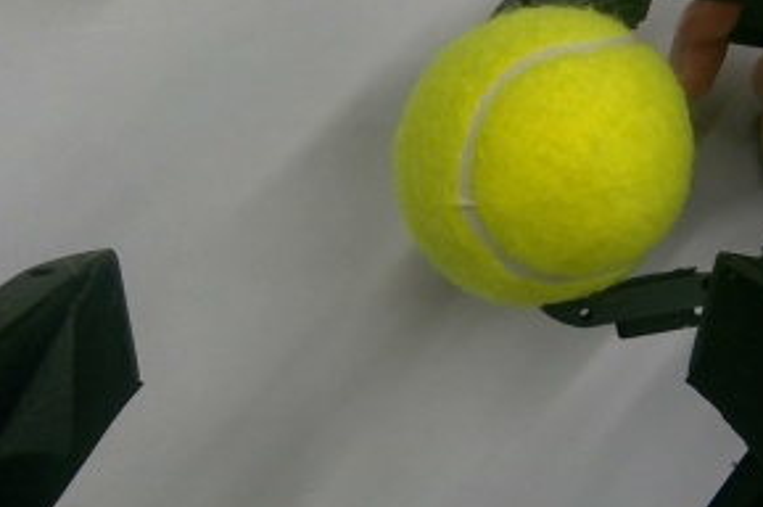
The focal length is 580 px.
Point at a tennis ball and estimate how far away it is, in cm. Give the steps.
Pixel: (545, 149)
Opposite edges: (408, 223), (679, 87)
Size in pixels = √((679 − 408)² + (223 − 87)²) = 303 px
Actual size ≈ 6.1 cm
Distance = focal length × actual size ÷ size in pixels = 580 × 6.1 ÷ 303 = 11.7 cm
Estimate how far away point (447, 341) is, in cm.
19.5
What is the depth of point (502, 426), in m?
0.20
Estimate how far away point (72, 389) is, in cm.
7.2
